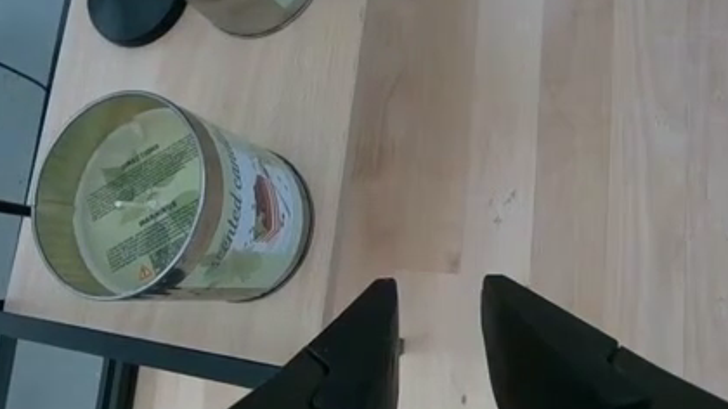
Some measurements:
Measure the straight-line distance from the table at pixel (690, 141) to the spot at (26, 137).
1828 millimeters.
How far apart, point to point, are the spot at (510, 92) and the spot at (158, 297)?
285 millimeters.
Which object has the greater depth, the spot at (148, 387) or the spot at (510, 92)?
The spot at (148, 387).
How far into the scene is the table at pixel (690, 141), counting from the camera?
354 millimeters.
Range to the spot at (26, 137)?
1704 millimeters.
